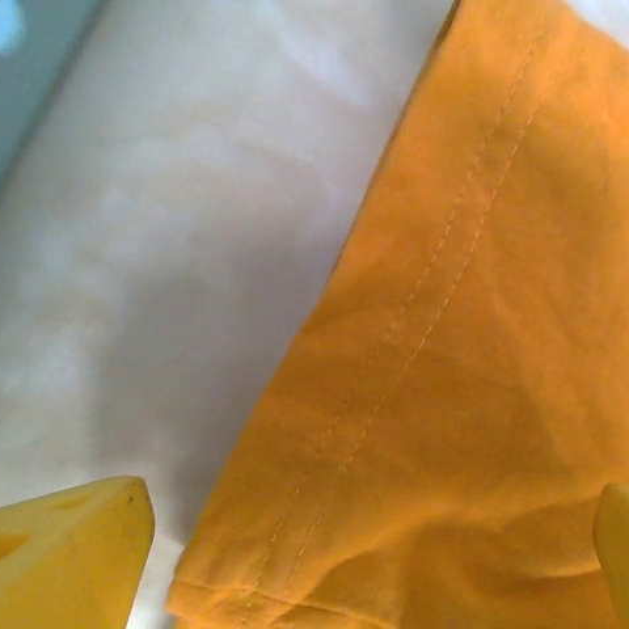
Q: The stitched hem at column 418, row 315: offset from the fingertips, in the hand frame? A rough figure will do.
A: right 1 centimeter / up 2 centimeters / forward 3 centimeters
